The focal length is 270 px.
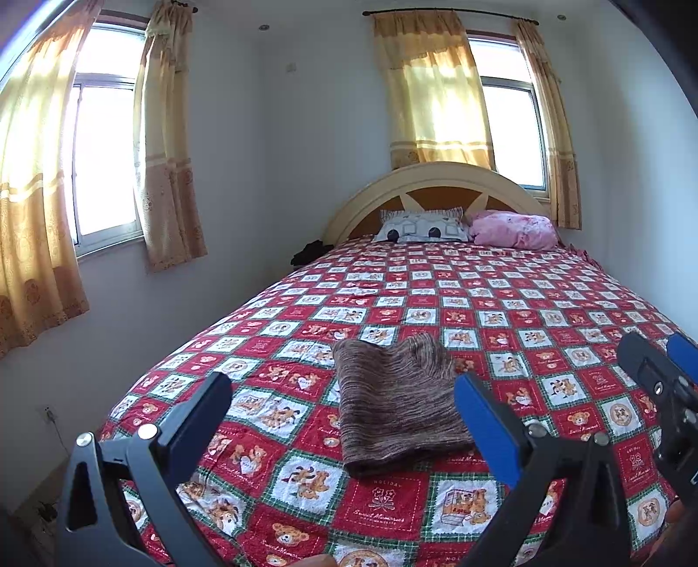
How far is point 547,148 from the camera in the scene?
1312 mm

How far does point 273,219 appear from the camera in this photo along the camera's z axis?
2214 millimetres

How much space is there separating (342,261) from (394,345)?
86.5 cm

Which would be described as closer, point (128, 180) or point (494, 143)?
point (128, 180)

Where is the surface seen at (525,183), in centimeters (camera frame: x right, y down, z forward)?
(145.8, -89.5, 159.8)

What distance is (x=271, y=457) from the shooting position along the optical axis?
299 mm

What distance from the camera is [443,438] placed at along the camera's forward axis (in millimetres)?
279

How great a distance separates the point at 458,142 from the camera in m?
1.604

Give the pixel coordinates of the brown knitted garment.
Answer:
(397, 406)

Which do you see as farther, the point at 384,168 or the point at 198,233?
the point at 384,168

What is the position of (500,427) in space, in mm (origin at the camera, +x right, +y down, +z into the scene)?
(52, 43, 69)

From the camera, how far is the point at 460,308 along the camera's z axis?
667 mm

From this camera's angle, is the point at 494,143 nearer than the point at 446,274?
No

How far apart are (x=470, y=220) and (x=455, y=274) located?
95.8 cm

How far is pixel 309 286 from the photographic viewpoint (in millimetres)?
1001

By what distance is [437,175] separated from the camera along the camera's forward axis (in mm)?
1704

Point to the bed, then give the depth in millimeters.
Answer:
[502, 297], 718 millimeters

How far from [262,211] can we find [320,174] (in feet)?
1.855

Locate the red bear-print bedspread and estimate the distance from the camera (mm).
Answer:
(545, 332), 499 mm

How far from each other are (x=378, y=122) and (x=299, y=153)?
710 millimetres
